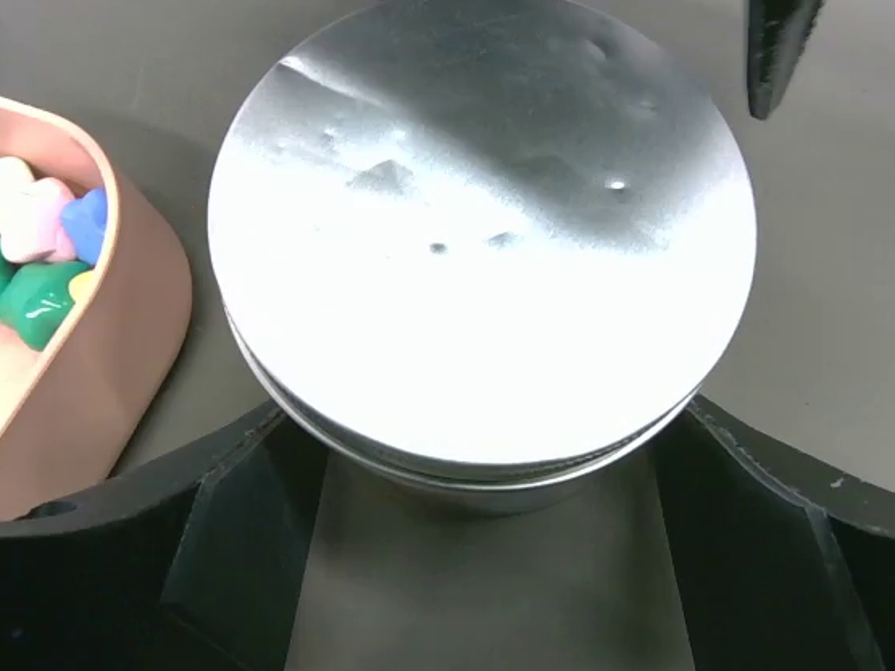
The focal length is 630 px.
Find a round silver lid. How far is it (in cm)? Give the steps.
Pixel: (481, 226)
Edges: (213, 262), (750, 195)
Size in the image = sqrt((750 - 213)**2 + (262 - 195)**2) = 541 px
Actual size ~ 7.8 cm
Distance from the camera = focal length * actual size / size in the image = 630 * 7.8 / 541 = 9.1 cm
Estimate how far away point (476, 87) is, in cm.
9.9
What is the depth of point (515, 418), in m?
0.080
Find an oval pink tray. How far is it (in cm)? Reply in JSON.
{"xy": [47, 416], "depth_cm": 12.1}
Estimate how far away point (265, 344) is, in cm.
8.4
